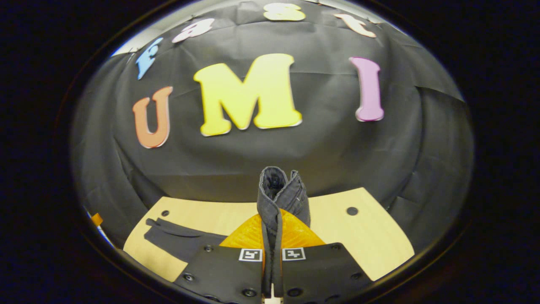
Question: How do the spot at (203,144) and the spot at (331,82) compare, which is closer to the camera?
Answer: the spot at (331,82)

Question: How do the spot at (176,150) and the spot at (348,116) compare, which is closer to the camera?
Answer: the spot at (348,116)

Question: How do the spot at (272,126) and the spot at (347,182) compare, which is closer to the camera?
Answer: the spot at (272,126)

Question: For this image, determine the depth of the spot at (340,133). Answer in centimetres.
Answer: 42.2 centimetres

Question: What is the true 3D distance from the spot at (203,144) to the spot at (176,150)? Answer in centimetres.
Answer: 14.8 centimetres

